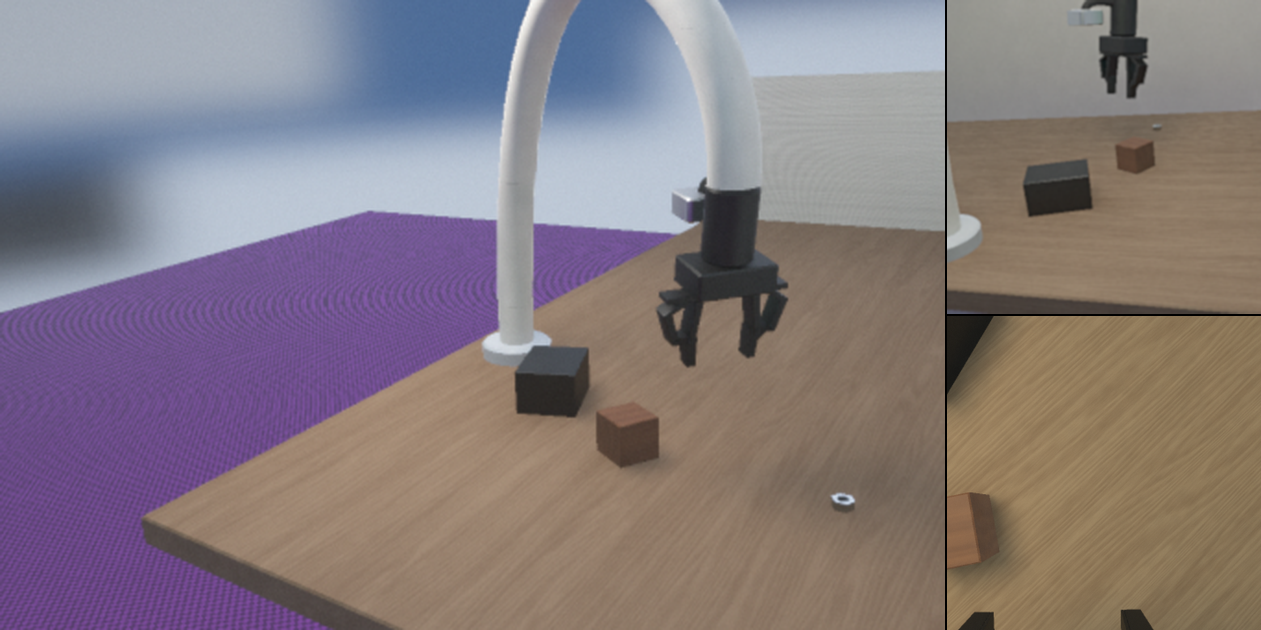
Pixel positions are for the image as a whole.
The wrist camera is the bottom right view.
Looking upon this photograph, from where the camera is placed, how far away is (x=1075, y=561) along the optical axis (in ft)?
0.708

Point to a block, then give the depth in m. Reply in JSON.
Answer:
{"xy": [948, 532], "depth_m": 0.168}

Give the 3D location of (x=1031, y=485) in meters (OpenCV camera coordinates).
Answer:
(-0.056, 0.009, 0.219)

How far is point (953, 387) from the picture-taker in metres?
0.222

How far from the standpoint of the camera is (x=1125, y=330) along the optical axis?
0.790ft

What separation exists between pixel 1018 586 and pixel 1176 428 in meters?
0.171

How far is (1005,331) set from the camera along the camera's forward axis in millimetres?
231

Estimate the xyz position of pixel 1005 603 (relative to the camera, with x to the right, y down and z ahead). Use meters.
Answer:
(-0.073, 0.097, 0.207)

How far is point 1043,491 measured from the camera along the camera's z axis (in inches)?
8.64

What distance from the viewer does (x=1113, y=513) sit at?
0.223 meters

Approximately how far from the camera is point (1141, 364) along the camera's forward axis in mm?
239

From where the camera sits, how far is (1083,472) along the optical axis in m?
0.224
